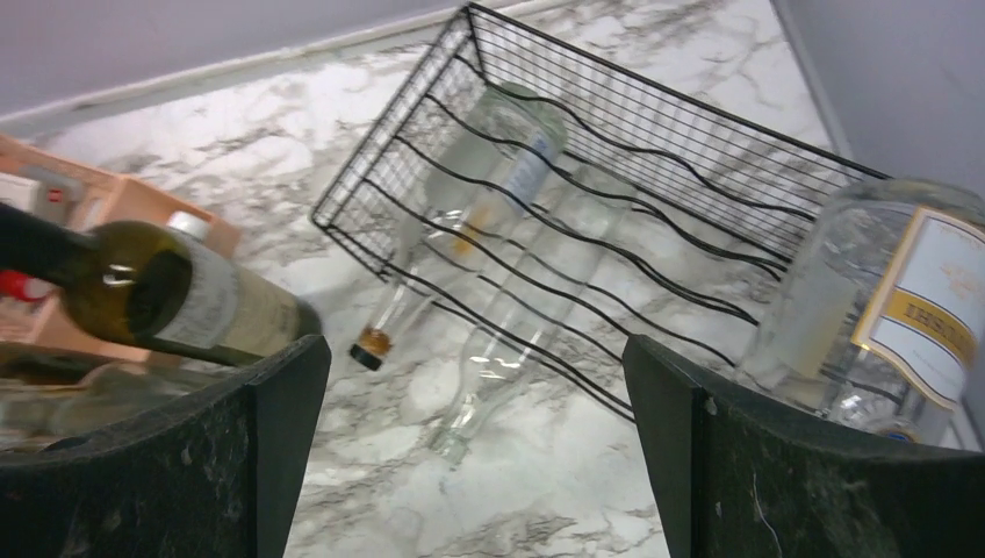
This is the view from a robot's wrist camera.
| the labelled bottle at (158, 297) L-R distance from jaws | 19cm left. |
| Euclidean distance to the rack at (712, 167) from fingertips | 39cm. |
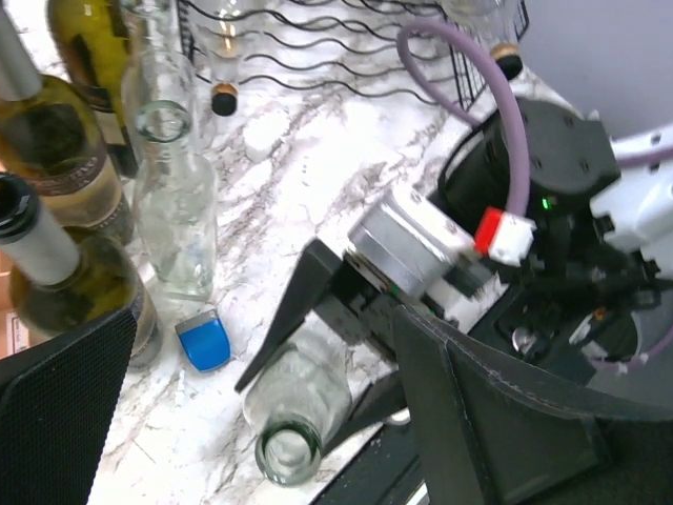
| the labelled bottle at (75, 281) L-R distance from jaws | 11cm left. |
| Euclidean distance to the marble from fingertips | 43cm. |
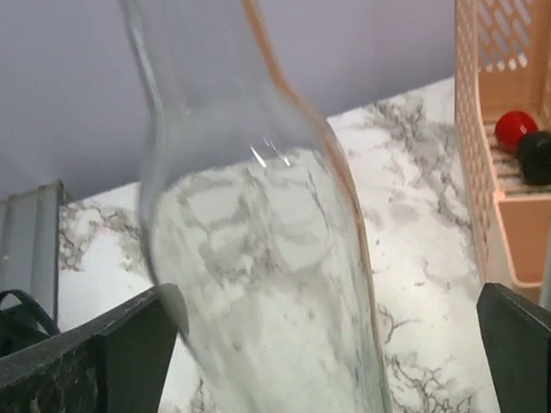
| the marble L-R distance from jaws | 5cm right. |
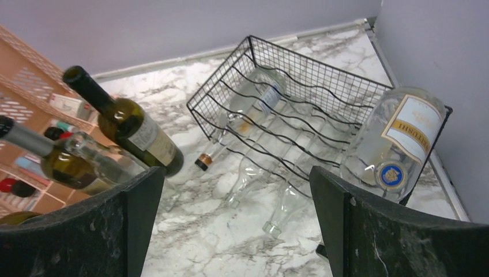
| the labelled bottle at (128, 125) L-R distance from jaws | 18cm left. |
